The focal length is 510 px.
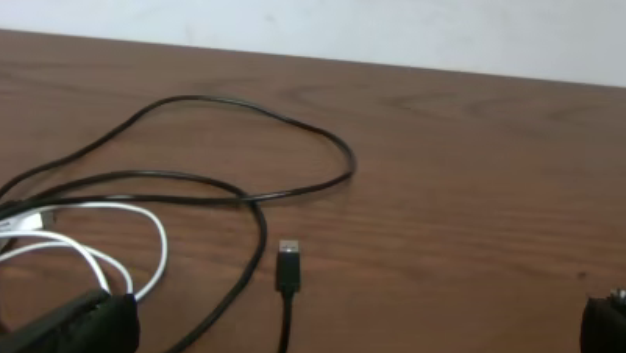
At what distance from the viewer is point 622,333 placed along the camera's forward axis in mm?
79

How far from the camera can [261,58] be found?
58.9 cm

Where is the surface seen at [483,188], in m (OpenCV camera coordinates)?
(0.148, 0.010, 0.429)

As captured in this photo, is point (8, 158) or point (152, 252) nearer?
point (152, 252)

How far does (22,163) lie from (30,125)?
5.1cm

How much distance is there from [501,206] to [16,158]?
37.7cm

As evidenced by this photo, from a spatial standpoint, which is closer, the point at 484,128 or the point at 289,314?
the point at 289,314

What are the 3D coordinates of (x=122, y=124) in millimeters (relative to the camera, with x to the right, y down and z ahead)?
(-159, -45, 442)

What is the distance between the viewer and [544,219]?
40.3 centimetres

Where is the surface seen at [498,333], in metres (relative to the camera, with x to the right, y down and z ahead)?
(0.114, 0.096, 0.306)

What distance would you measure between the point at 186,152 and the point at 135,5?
0.762 ft

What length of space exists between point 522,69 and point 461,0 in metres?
0.133

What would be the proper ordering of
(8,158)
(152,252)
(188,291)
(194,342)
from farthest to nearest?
(8,158), (152,252), (188,291), (194,342)

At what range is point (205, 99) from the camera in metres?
0.497

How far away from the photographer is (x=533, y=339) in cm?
30.5

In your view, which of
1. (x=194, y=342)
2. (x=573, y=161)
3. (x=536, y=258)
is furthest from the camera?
(x=573, y=161)

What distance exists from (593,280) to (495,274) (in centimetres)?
7.6

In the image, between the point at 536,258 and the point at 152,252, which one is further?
the point at 536,258

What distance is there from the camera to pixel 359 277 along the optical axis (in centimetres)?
33.4

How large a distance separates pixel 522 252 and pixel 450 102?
0.771ft

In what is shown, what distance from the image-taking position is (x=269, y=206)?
0.382 metres

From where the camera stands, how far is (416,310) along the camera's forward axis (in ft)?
1.035

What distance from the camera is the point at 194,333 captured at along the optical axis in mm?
287
